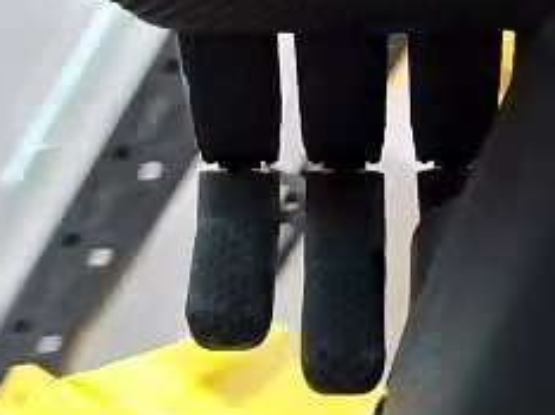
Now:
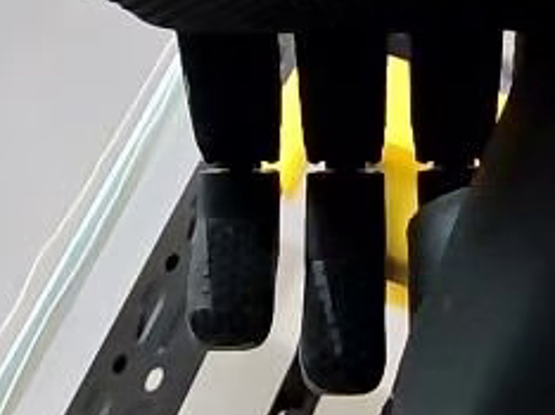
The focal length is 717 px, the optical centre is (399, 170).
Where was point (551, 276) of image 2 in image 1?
on the gripper
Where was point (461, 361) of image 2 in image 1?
on the gripper
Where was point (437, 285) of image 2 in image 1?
on the gripper
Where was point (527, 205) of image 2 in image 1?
on the gripper
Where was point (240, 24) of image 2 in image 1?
on the gripper
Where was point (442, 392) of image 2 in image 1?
on the gripper
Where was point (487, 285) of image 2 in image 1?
on the gripper
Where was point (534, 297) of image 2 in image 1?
on the gripper
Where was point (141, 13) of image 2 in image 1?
on the gripper
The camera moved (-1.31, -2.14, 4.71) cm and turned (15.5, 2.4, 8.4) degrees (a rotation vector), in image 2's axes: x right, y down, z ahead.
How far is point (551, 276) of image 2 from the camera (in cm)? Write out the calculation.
In image 1: it moves with the camera, so can't triangulate
Estimated depth ~ 6.4 cm
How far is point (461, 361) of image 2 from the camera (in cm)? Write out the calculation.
In image 1: it moves with the camera, so can't triangulate
Estimated depth ~ 7.3 cm
